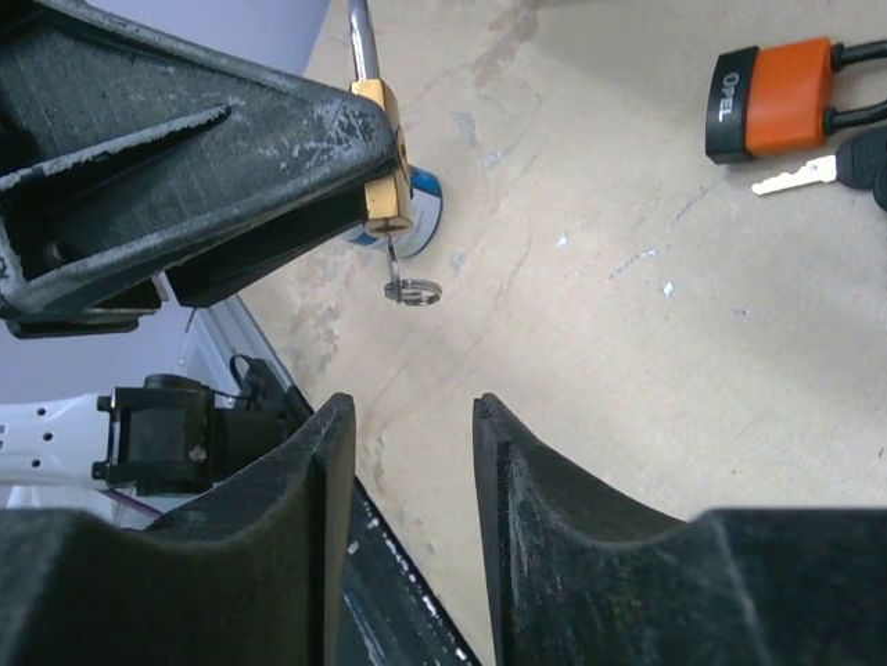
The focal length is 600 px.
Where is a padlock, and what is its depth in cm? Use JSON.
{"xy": [774, 117], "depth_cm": 23.8}
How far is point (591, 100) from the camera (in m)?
0.334
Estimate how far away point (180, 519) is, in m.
0.072
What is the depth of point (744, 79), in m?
0.246
